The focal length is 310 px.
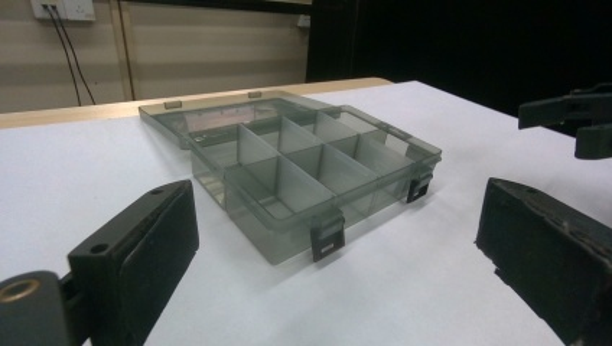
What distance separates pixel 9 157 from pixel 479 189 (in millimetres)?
441

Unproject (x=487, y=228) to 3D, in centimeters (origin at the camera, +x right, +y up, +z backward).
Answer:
(5.3, -1.6, -9.1)

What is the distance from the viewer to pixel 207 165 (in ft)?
0.762

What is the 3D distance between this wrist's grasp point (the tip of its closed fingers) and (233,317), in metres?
0.105

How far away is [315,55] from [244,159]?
4.280 feet

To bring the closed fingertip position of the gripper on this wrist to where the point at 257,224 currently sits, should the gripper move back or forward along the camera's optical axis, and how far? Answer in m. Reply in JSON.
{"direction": "forward", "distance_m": 0.089}

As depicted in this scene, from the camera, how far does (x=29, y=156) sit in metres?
0.267

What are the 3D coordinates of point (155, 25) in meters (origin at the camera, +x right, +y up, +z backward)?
(-0.637, 0.625, -1.310)

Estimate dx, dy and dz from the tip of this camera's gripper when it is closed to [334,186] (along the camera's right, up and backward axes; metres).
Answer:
(0.015, -0.004, -0.164)

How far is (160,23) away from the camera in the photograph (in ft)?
4.333

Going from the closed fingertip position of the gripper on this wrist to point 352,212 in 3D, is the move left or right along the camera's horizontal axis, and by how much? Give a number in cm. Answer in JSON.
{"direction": "right", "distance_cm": 2.6}

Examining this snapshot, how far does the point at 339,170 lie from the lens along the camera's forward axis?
0.883 feet

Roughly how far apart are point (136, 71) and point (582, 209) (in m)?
1.539

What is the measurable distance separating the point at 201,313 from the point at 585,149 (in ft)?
0.968

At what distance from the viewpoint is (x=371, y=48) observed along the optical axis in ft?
4.680

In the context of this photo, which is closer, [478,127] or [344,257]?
[344,257]

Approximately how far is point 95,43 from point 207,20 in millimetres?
471

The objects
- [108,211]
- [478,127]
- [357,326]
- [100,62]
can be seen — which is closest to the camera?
[357,326]

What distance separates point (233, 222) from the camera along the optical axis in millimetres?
234

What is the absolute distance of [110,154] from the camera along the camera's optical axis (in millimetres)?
287

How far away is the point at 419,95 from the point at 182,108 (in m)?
0.423

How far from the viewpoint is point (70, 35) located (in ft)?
3.756

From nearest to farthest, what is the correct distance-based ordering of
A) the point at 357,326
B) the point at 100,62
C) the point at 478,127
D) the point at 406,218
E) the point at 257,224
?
the point at 357,326, the point at 257,224, the point at 406,218, the point at 478,127, the point at 100,62

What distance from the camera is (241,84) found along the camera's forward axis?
5.699 ft

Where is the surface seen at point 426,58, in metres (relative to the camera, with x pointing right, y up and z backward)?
(0.456, 0.438, -1.186)

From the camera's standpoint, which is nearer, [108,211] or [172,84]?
[108,211]

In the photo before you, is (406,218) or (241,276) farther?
(406,218)
